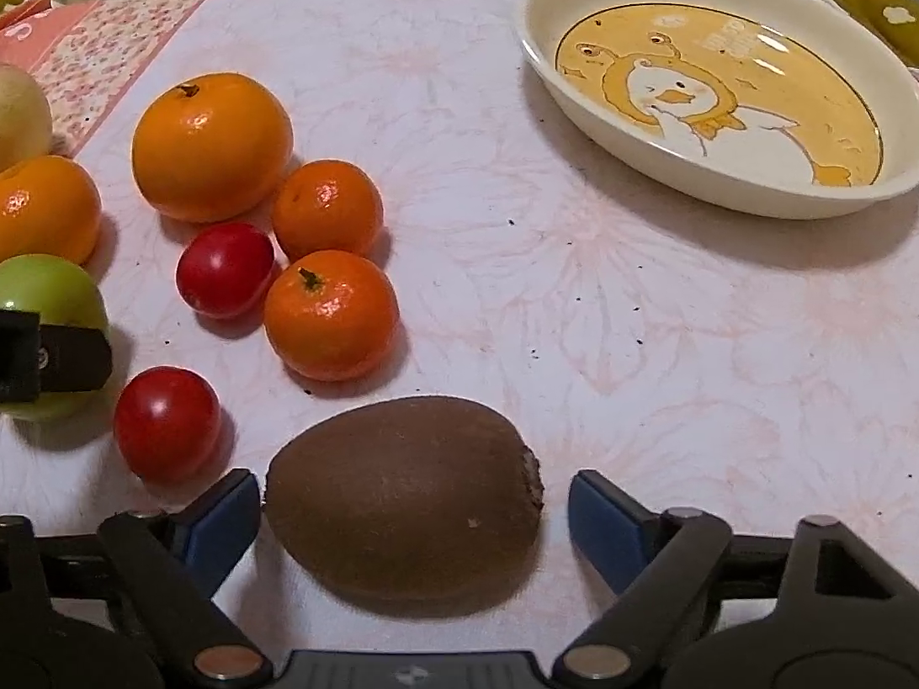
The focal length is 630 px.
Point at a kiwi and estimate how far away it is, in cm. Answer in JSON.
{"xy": [402, 503], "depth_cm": 11.6}
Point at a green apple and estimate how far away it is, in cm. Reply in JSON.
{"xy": [47, 286], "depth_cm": 16.8}
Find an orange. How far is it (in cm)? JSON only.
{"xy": [211, 153], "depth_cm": 20.1}
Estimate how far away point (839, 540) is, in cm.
7.3
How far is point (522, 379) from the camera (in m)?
0.18
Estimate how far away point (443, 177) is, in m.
0.23
